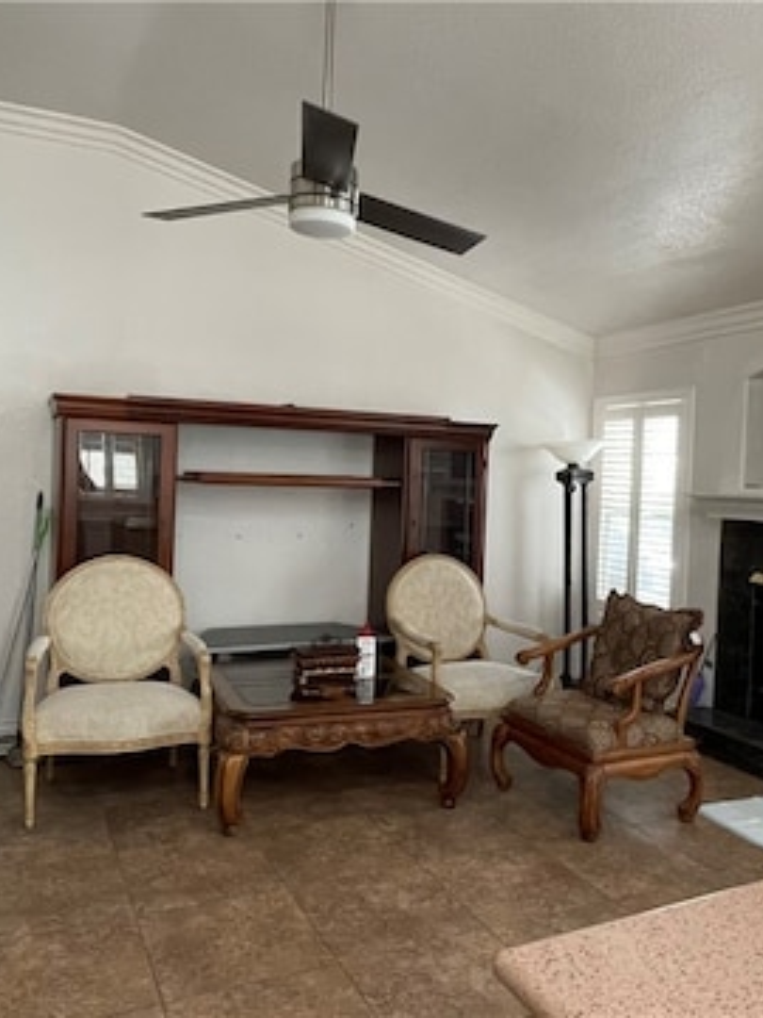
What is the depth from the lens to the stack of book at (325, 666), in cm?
364.1
